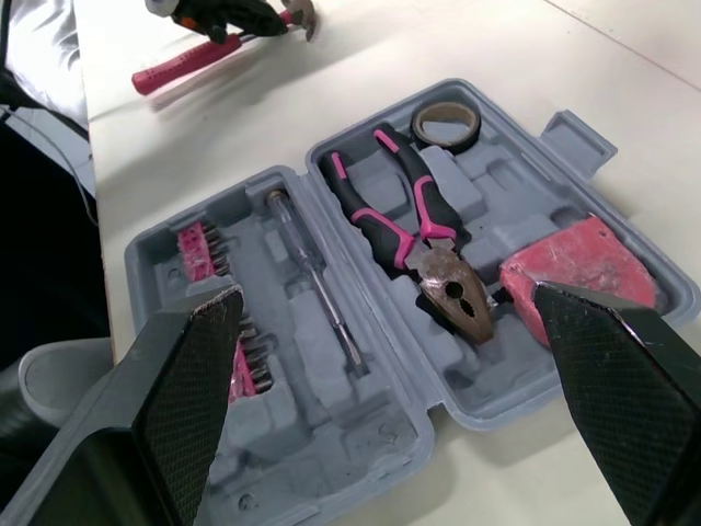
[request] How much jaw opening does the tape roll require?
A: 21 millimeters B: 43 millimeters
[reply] B: 43 millimeters
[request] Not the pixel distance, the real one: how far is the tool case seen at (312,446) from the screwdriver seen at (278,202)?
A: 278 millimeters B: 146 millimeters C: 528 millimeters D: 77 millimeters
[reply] B: 146 millimeters
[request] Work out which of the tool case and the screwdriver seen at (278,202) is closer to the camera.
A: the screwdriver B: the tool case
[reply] B: the tool case
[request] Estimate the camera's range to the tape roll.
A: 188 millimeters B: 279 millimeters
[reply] B: 279 millimeters
